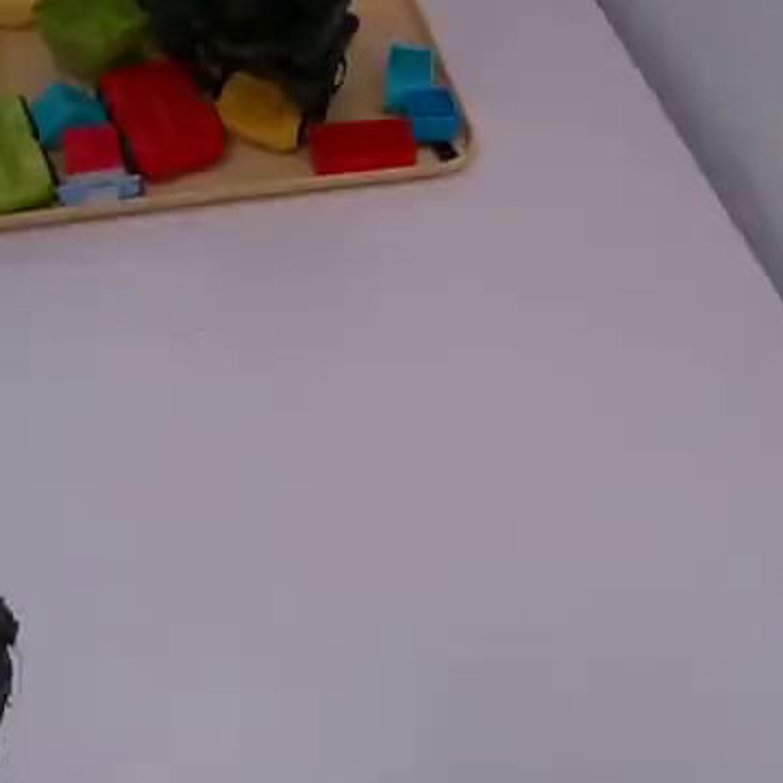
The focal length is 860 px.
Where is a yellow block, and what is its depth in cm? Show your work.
Location: (262, 116)
Endpoints: (219, 97), (299, 127)
Span in the image = sqrt((299 - 219)^2 + (127 - 97)^2) = 85 px
Actual span ≈ 5.5 cm
Distance = focal length * actual span / span in the image = 860 * 5.5 / 85 = 55.6 cm
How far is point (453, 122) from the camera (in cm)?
55.4
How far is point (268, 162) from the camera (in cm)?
54.6
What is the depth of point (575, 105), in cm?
61.7
